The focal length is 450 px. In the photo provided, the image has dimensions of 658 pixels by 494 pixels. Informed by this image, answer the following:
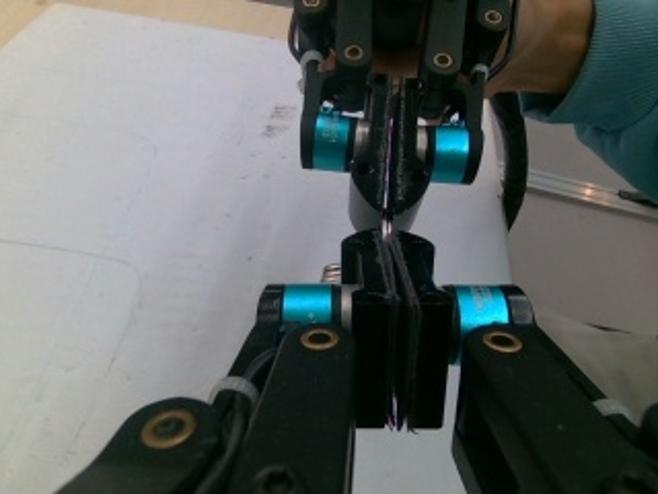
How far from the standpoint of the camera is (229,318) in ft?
0.99

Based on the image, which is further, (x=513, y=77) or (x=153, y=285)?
(x=153, y=285)

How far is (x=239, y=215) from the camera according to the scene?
357 millimetres

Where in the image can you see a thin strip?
(387,219)

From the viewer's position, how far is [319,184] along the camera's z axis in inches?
15.18

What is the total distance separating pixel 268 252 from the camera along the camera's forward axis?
0.34m

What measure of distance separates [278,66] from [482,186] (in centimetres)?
25.1

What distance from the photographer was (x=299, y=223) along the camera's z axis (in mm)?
358

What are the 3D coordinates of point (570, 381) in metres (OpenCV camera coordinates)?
(0.034, 0.019, 0.061)

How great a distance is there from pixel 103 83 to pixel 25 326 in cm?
26.0

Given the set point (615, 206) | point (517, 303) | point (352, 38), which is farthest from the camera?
point (615, 206)

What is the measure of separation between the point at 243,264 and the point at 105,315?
3.79 inches

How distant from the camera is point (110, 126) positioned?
40.3 centimetres

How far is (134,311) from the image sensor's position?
300 millimetres

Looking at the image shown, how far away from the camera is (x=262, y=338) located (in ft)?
0.27

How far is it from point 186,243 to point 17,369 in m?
0.13

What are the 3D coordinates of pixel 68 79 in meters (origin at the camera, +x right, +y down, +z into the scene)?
(-0.253, -0.163, 0.437)
